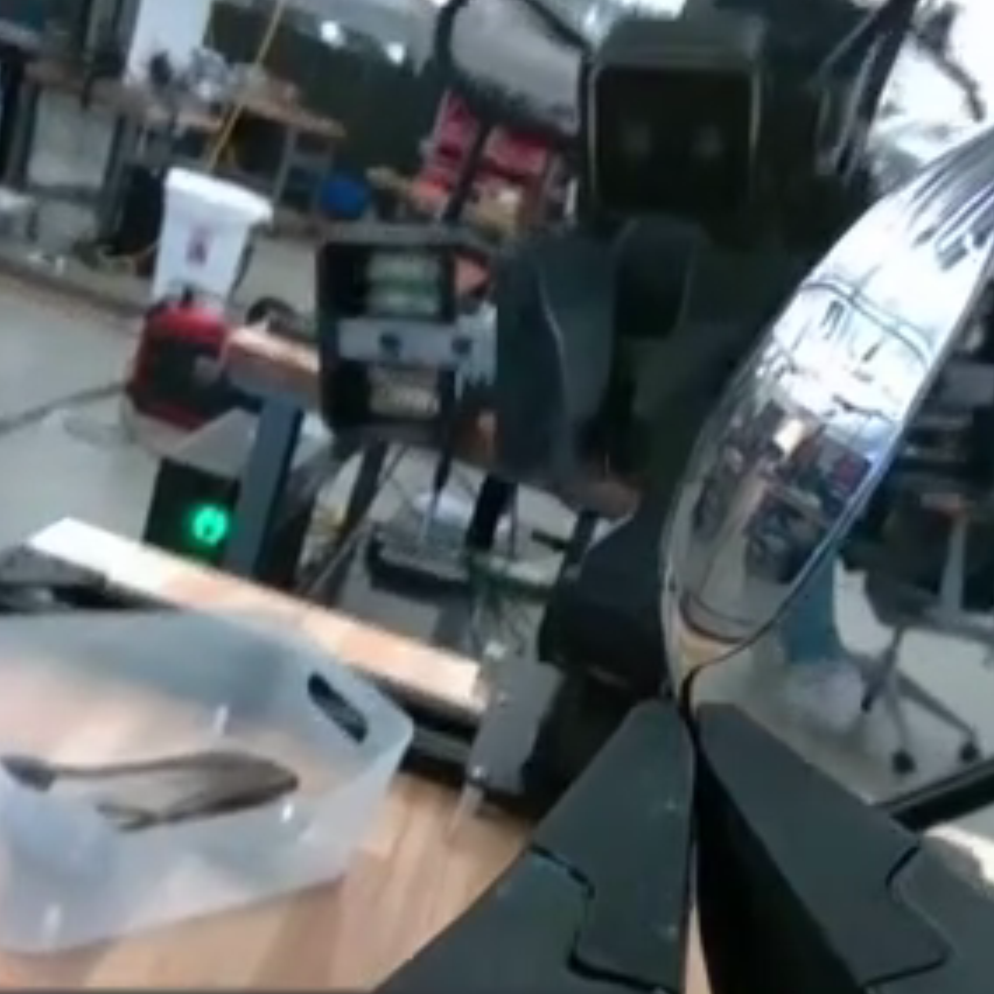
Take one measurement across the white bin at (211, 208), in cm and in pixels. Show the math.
Real size ≈ 38.5 cm
Edges: (161, 233), (251, 246)
Size in pixels = √((251 - 161)² + (246 - 233)²) = 91 px
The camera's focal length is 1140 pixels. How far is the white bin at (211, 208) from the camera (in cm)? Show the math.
Distance from the camera = focal length × real size / size in pixels = 1140 × 38.5 / 91 = 482.3 cm
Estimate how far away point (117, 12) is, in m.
4.931
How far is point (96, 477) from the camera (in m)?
3.197
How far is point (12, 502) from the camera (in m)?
2.871
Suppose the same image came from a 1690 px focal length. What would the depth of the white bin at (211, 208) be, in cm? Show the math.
Distance from the camera = focal length × real size / size in pixels = 1690 × 38.5 / 91 = 715.0 cm
